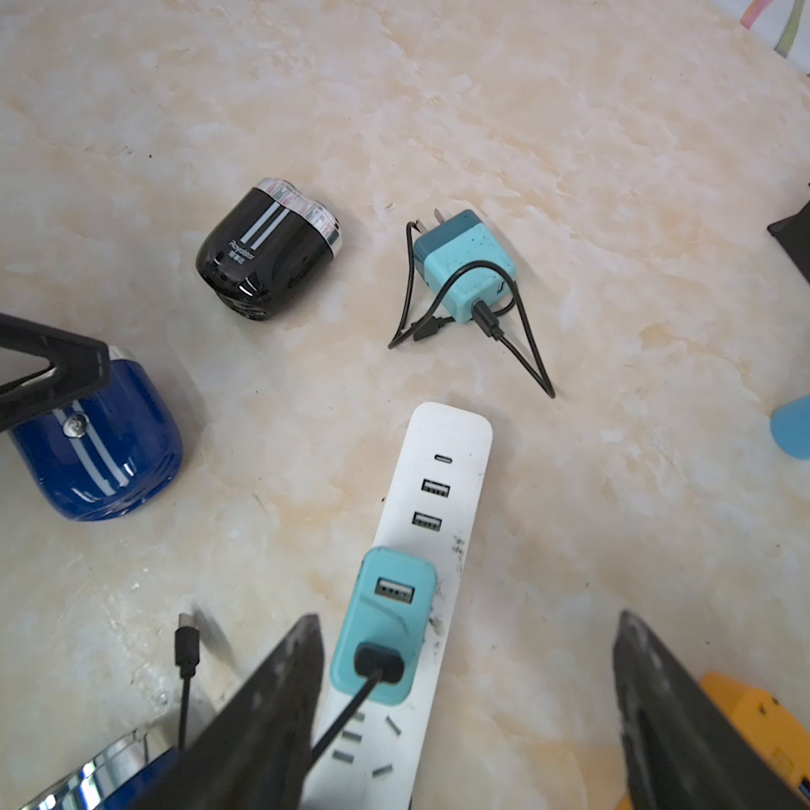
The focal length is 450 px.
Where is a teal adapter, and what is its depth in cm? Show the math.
Position in the image: (386, 619)
Edge pixels: (346, 614), (424, 637)
Apparent span = √((424 - 346)² + (637 - 614)²) = 81 px
True span ≈ 2.6 cm
Distance = focal length × true span / apparent span = 450 × 2.6 / 81 = 14.4 cm
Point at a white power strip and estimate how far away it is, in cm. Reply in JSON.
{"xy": [364, 774], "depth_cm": 18.4}
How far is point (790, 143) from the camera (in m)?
0.33
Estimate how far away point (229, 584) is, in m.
0.21
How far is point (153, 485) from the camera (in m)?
0.21
